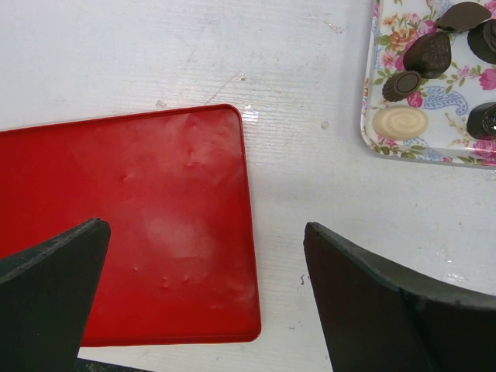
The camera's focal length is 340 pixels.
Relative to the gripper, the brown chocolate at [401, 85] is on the right.
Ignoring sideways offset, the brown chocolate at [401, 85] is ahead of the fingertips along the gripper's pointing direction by 13.5 centimetres.
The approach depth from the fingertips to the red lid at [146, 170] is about 11.5 centimetres.
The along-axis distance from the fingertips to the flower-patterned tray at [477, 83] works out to 14.3 centimetres.
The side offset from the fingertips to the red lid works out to 5.7 centimetres left.
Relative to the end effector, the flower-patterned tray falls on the right.
